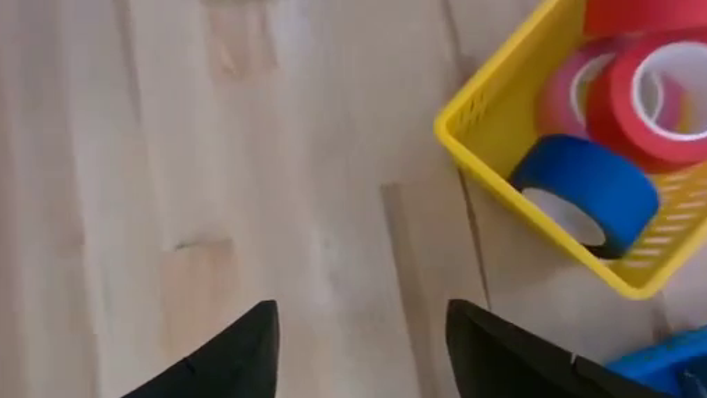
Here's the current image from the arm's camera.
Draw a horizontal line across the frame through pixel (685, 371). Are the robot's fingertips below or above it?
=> Above.
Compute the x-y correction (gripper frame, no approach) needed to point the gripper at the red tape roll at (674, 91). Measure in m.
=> 0.144 metres to the right; 0.052 metres up.
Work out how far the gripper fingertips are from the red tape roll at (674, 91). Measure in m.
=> Around 0.194 metres.
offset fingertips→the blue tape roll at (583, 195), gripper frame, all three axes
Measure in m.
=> 0.092 metres to the right; 0.013 metres up; 0.084 metres forward.
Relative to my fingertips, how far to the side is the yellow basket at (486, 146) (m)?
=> 0.073 metres to the right.
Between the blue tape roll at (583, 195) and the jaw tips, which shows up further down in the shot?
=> The jaw tips.
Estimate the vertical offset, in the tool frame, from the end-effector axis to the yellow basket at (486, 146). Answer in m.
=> 0.023 metres up.
